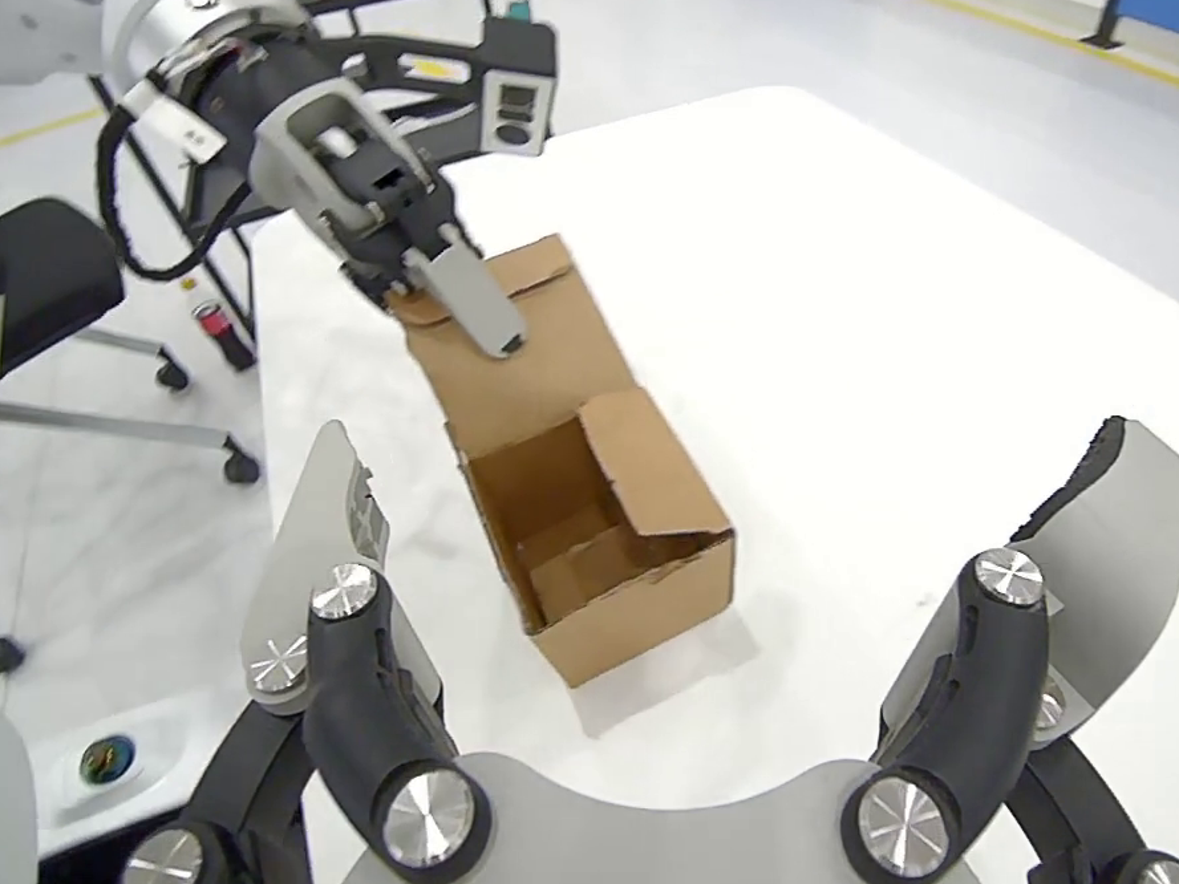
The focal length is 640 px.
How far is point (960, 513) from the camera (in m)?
0.33
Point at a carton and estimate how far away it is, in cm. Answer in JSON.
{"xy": [615, 548], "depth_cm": 32.6}
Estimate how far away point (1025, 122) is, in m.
1.98
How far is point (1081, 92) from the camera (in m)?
2.12
